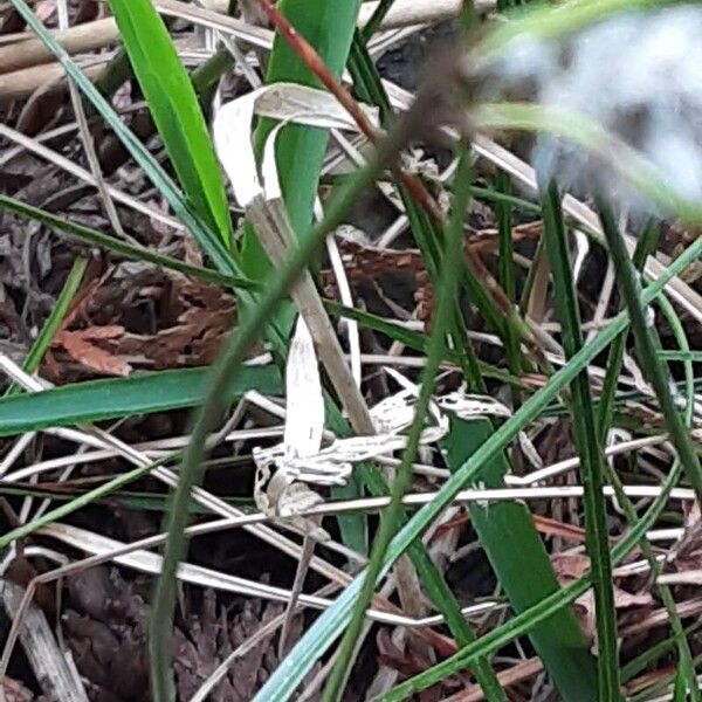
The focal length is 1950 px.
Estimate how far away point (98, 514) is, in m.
0.51
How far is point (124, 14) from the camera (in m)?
0.42
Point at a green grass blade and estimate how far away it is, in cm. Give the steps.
Position in the image: (584, 447)
Edges: (552, 184), (616, 696)
Span in the image = sqrt((616 - 552)^2 + (696 - 184)^2) = 516 px
True span: about 10.0 cm
Depth = focal length * true span / span in the image = 1950 * 10.0 / 516 = 37.8 cm
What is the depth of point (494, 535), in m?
0.43
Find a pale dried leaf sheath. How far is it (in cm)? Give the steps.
Position in the image: (275, 109)
Edges: (219, 156), (331, 95)
Span in the image = sqrt((331 - 219)^2 + (156 - 95)^2) = 128 px
True span: about 2.4 cm
Depth = focal length * true span / span in the image = 1950 * 2.4 / 128 = 36.6 cm
